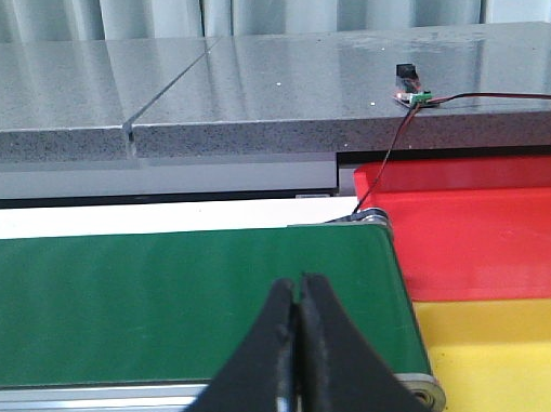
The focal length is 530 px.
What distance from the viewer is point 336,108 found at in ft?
1.924

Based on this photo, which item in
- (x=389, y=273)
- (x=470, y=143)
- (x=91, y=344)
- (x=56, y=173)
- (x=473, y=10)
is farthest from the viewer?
(x=473, y=10)

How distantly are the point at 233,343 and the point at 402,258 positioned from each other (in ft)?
0.738

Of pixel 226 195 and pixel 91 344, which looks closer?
pixel 91 344

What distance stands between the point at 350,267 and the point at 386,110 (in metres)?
0.269

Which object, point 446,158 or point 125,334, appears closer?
point 125,334

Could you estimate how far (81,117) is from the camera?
2.014ft

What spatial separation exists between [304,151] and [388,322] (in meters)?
0.301

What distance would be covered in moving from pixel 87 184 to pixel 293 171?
239 millimetres

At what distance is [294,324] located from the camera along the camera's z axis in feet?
0.303

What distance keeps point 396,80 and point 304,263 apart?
0.400 metres

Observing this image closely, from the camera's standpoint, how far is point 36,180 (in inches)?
24.64

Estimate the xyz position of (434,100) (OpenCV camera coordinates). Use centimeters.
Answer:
(17.0, -11.3, 55.8)

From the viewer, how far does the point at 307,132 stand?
1.843ft

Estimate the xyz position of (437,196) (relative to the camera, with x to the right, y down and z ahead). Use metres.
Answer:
(0.178, -0.011, 0.580)

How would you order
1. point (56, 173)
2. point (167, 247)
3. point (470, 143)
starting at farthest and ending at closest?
point (56, 173)
point (470, 143)
point (167, 247)

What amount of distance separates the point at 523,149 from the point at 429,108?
11.6 centimetres

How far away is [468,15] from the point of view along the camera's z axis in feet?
3.626

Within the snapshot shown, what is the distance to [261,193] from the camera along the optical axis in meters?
0.621

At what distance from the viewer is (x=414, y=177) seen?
0.586m

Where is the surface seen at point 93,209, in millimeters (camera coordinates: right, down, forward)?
(-207, 3, 619)

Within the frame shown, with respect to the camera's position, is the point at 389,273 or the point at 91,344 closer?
the point at 91,344

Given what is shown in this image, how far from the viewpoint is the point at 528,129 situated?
0.542 m
